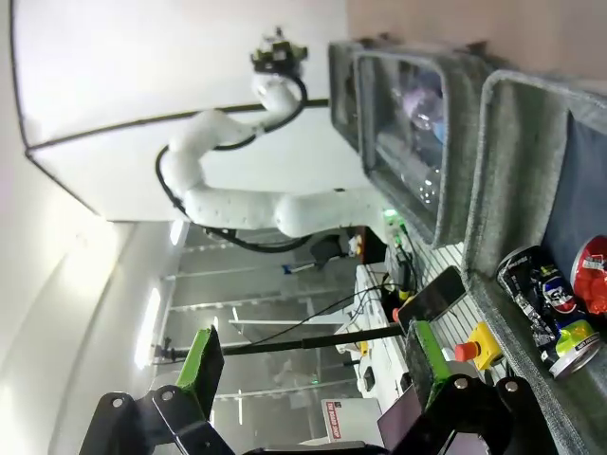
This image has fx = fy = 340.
What is the depth value of point column 331, row 29?
About 110cm.
Could you work out the distance between point column 291, row 285 and point column 111, row 161?
Roughly 258cm.
Point column 291, row 285: how much farther than point column 553, row 102?
That's about 350cm.
